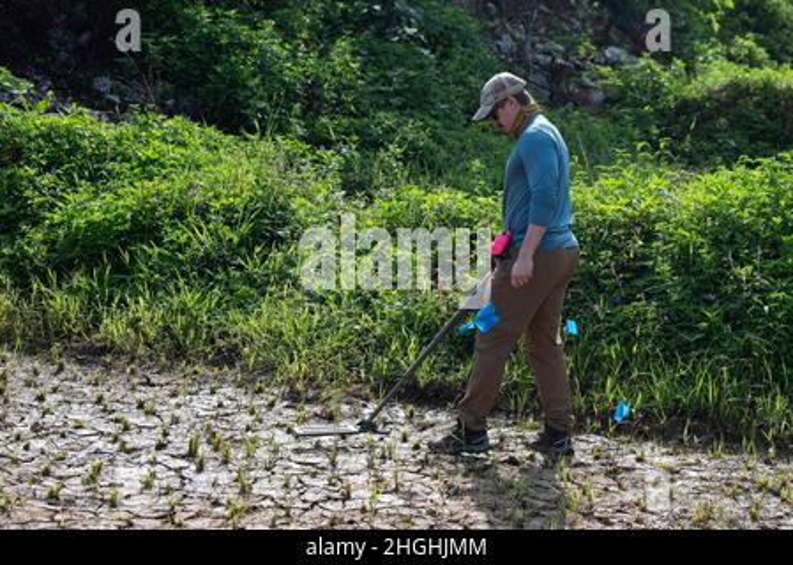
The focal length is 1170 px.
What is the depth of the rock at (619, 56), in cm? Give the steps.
Opposite edges: (603, 53), (636, 59)
Real size ≈ 34.9 cm
Apparent size = √((636 - 603)² + (59 - 53)²) = 34 px
Depth = focal length × real size / apparent size = 1170 × 34.9 / 34 = 1201.0 cm
